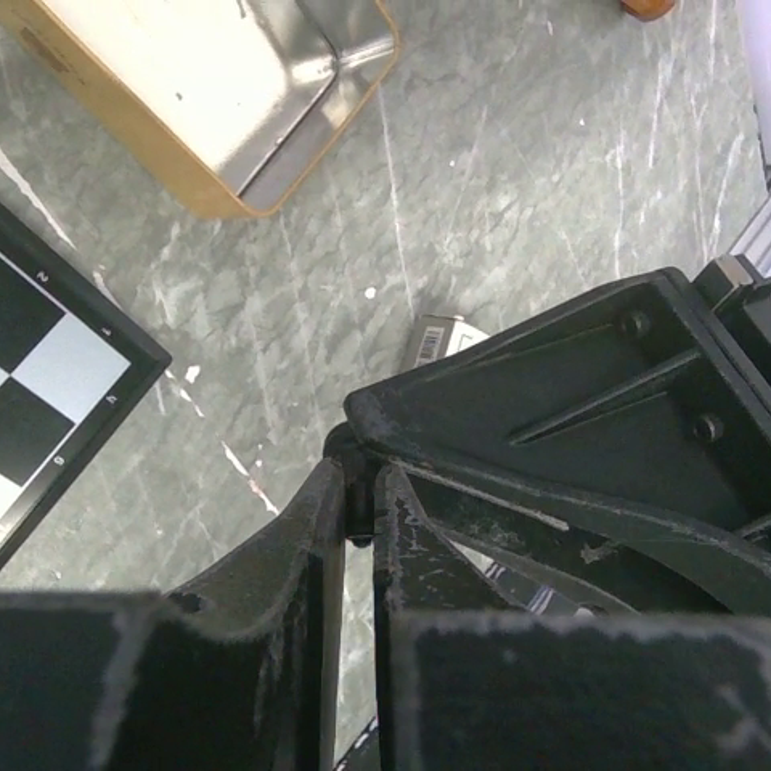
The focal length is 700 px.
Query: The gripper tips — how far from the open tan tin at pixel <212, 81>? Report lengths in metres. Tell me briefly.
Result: 0.237 m away.
